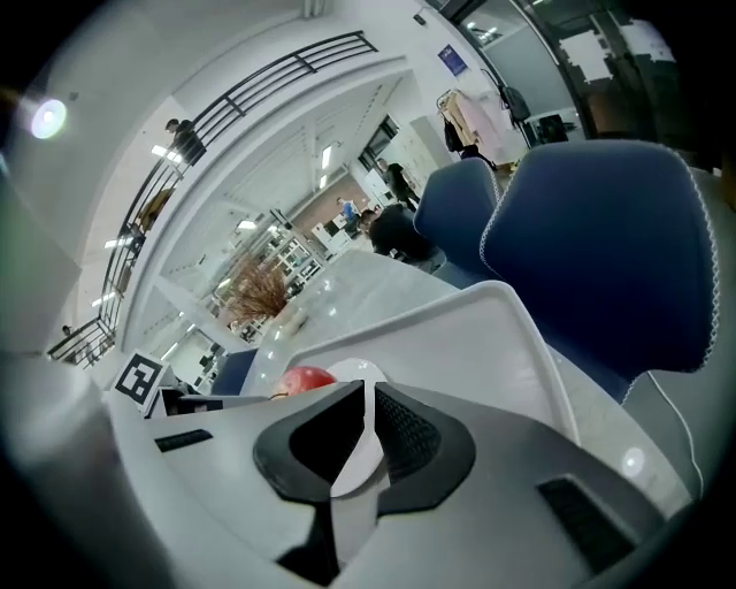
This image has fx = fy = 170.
The spot at pixel (442, 321) lies at roughly 17.9 cm from the camera.
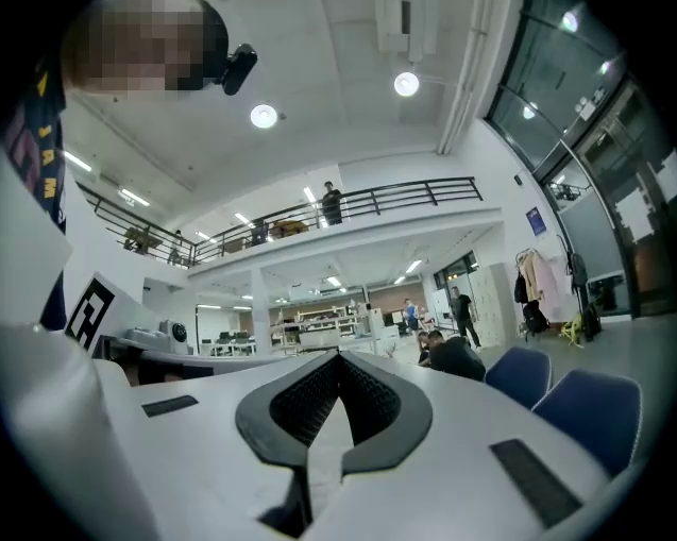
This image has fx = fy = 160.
The spot at pixel (351, 218) lies at roughly 330.2 cm from the camera.
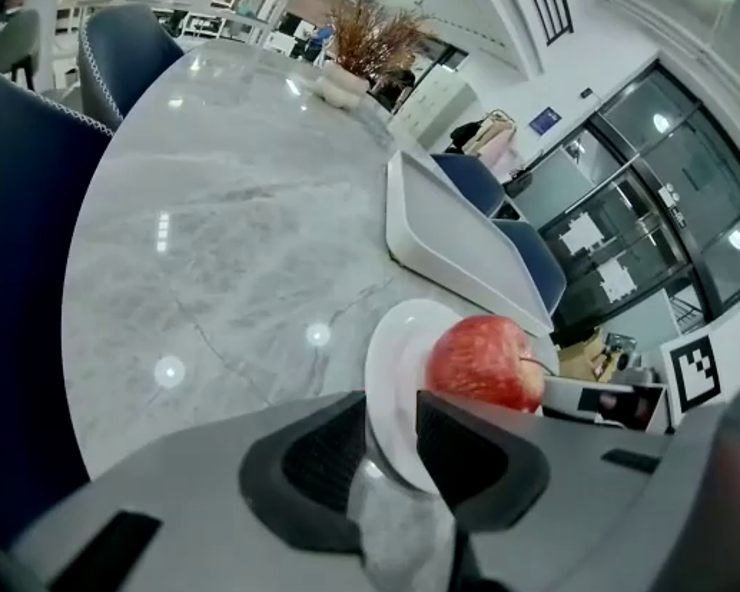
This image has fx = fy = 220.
The spot at pixel (390, 402) lies at roughly 12.3 cm from the camera.
